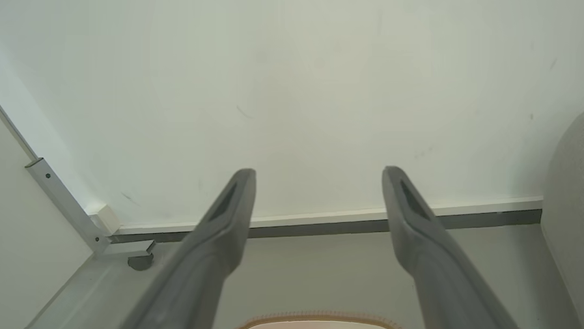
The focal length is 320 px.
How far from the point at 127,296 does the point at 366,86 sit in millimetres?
788

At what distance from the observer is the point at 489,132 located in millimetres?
554

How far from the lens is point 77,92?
79.7cm

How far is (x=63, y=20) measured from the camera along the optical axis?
2.316ft

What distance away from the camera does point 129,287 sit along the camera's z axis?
889mm

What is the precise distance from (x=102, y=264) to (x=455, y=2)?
1079 millimetres

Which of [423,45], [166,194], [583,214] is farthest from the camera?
[166,194]

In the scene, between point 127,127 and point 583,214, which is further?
point 127,127

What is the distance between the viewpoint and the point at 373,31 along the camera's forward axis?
0.528m

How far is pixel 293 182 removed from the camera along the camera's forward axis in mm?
754

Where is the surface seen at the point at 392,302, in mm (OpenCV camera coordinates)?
(198, 272, 603)

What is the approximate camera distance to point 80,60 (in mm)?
747

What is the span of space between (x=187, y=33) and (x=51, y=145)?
0.526 m

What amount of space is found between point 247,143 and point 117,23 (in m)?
0.343

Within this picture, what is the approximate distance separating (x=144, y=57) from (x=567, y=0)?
756mm

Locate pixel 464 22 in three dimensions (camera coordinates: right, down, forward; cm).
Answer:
(27.3, -22.6, 47.7)

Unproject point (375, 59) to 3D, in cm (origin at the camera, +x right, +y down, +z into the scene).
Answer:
(14.7, -18.5, 55.1)

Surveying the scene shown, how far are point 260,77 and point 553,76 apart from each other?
51.6 cm

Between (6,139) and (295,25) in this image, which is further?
(6,139)

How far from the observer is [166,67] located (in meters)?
0.689

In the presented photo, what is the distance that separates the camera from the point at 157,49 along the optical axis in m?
0.674

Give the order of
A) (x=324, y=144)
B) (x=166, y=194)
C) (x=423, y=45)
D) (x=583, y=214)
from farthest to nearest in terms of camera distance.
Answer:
(x=166, y=194) → (x=324, y=144) → (x=423, y=45) → (x=583, y=214)
